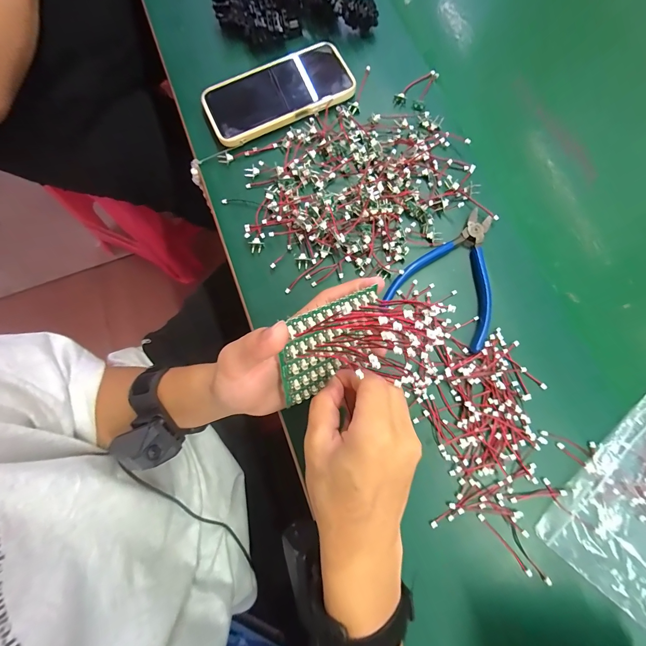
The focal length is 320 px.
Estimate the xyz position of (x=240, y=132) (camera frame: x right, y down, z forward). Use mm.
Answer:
(-92, -212, 356)

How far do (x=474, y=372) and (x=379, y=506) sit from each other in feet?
0.540

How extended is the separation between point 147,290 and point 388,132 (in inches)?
44.45

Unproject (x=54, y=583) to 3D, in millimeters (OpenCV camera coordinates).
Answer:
(-190, 184, 226)

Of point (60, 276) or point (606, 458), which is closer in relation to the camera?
point (606, 458)

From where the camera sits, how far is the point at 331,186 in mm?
358

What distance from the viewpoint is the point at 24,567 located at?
21.1cm

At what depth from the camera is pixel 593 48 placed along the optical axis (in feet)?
2.315

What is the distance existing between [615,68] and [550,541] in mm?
988

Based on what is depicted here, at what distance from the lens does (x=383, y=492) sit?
0.189 meters

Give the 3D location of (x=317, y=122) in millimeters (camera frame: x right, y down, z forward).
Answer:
(-6, -231, 368)

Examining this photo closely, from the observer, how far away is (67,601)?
228 mm

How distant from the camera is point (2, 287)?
1154mm

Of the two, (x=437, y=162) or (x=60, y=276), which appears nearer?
(x=437, y=162)

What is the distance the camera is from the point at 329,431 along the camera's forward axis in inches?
8.50

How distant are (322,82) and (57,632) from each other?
54.2 cm

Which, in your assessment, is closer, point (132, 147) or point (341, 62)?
point (341, 62)

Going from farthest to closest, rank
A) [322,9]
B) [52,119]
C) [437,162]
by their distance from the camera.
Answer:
1. [52,119]
2. [322,9]
3. [437,162]

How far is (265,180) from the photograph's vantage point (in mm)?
354

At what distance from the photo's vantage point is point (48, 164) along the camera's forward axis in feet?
1.930

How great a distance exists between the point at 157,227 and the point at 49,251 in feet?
1.968

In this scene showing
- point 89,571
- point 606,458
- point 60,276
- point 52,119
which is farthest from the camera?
point 60,276

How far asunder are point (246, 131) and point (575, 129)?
0.907m
